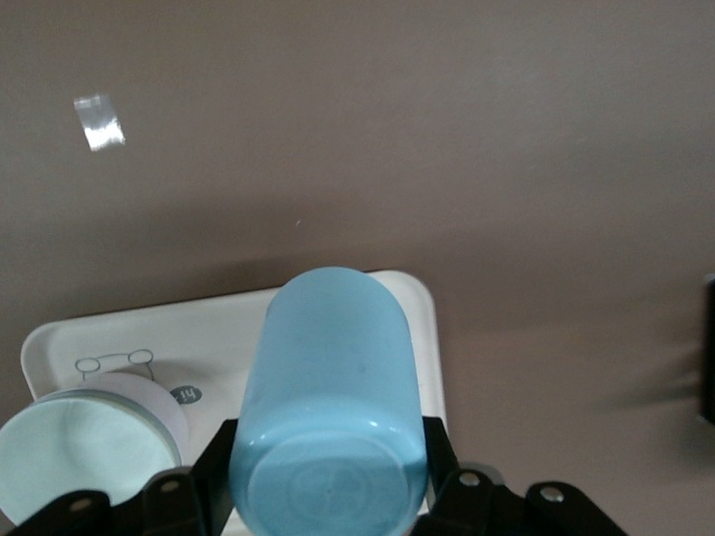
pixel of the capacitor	No capacitor in this image.
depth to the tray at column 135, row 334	0.32m.
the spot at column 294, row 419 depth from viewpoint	0.12m.
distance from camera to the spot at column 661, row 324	0.35m.
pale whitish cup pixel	column 95, row 437
